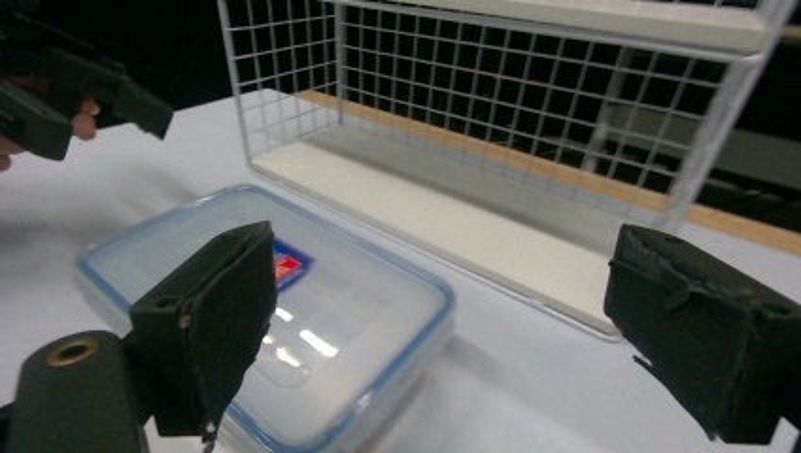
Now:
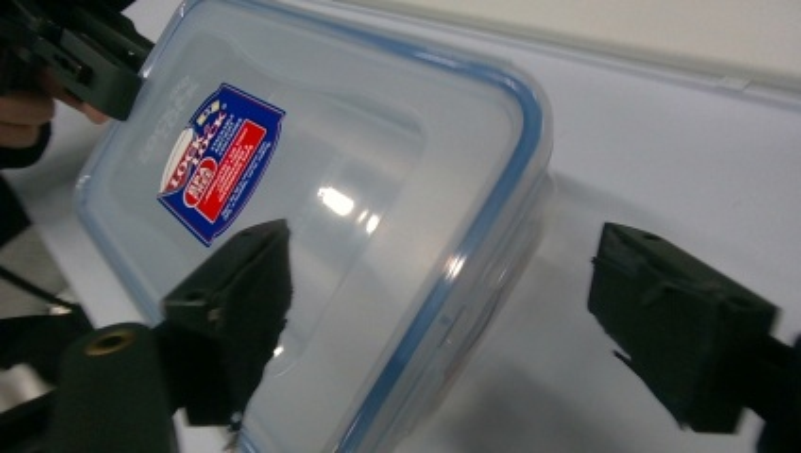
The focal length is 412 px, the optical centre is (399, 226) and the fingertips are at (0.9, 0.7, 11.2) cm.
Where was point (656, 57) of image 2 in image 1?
[498, 278]
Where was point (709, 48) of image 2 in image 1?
[524, 279]
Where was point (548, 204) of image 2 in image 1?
[437, 360]
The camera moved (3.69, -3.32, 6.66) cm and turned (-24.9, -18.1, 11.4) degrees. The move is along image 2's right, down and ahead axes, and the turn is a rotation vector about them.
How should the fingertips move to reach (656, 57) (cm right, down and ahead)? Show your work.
Match in image 1: (498, 278)
Lens distortion: small, but there's too little parallax to triangulate reliably
Depth by eye ~ 19.8 cm
Right of the camera ~ 12.5 cm
Down from the camera ~ -8.2 cm
Offset = (right, down, depth) - fingertips = (12.5, -8.2, 19.8) - (0.9, 0.7, 11.2) = (11.6, -8.9, 8.6) cm
Would closing now pinch that exact spot? no
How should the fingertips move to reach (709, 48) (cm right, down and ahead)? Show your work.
Match in image 1: (524, 279)
Lens distortion: small, but there's too little parallax to triangulate reliably
Depth by eye ~ 18.6 cm
Right of the camera = (x - centre x) * depth / focal length = (709 - 399) * 18.6 / 412 = 14.0 cm
Down from the camera = (y - centre y) * depth / focal length = (48 - 226) * 18.6 / 412 = -8.0 cm
Offset = (right, down, depth) - fingertips = (14.0, -8.0, 18.6) - (0.9, 0.7, 11.2) = (13.1, -8.7, 7.4) cm
Would closing now pinch that exact spot? no
